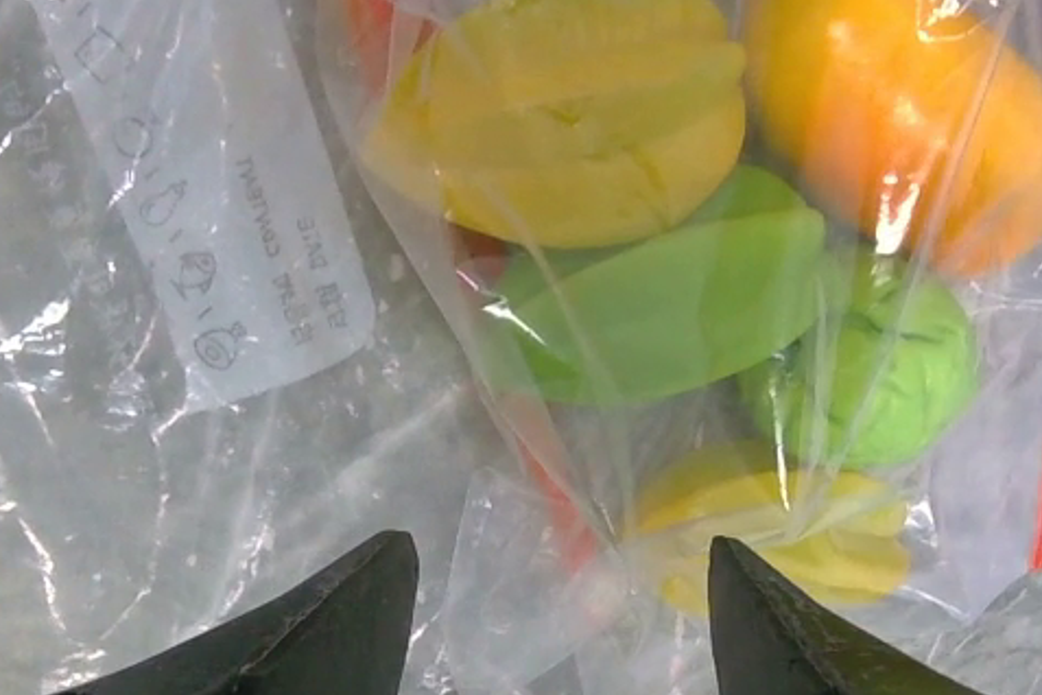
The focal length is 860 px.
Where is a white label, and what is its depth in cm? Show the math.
Location: (156, 9)
Endpoints: (104, 168), (304, 91)
Span in the image = sqrt((304 - 104)**2 + (168 - 91)**2) = 214 px
Physical span ~ 5.0 cm
Depth = focal length * physical span / span in the image = 860 * 5.0 / 214 = 20.1 cm
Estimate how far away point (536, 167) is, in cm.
19.1
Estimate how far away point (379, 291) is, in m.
0.23
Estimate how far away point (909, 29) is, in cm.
20.5
